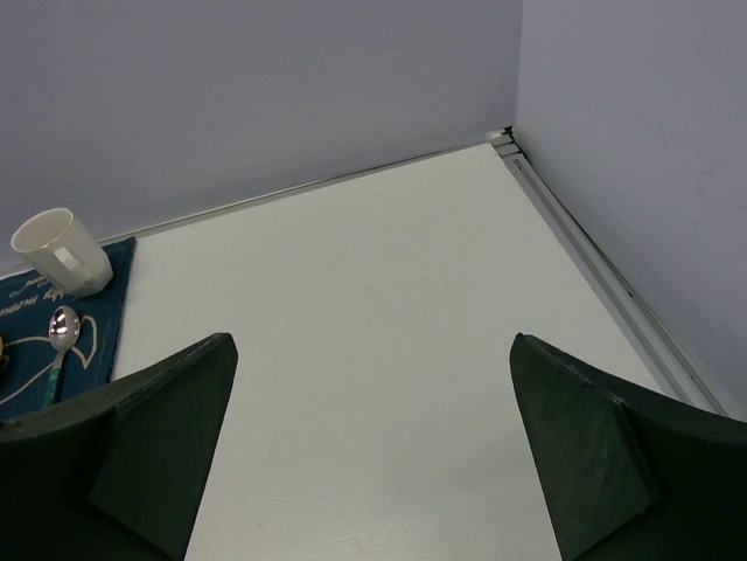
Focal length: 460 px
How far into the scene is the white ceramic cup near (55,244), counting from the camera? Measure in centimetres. 58.1 centimetres
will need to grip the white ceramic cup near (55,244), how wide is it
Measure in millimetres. 78 millimetres
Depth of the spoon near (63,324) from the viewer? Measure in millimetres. 619 millimetres
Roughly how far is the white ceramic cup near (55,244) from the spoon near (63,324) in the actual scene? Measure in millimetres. 113 millimetres
